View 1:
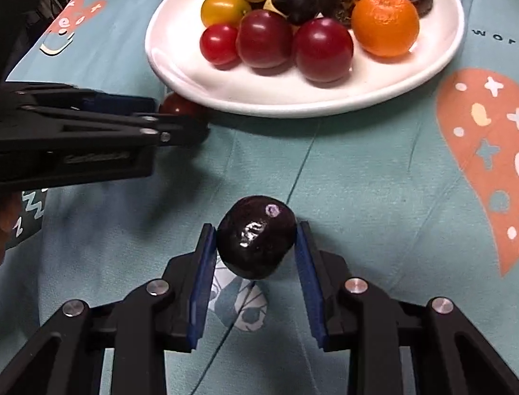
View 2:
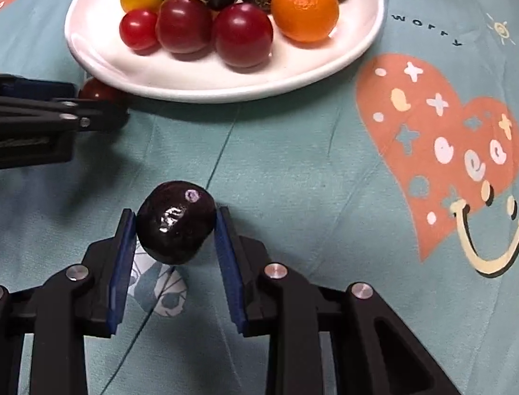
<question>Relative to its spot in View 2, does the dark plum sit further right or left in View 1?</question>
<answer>Right.</answer>
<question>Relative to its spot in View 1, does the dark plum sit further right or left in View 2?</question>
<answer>Left.</answer>
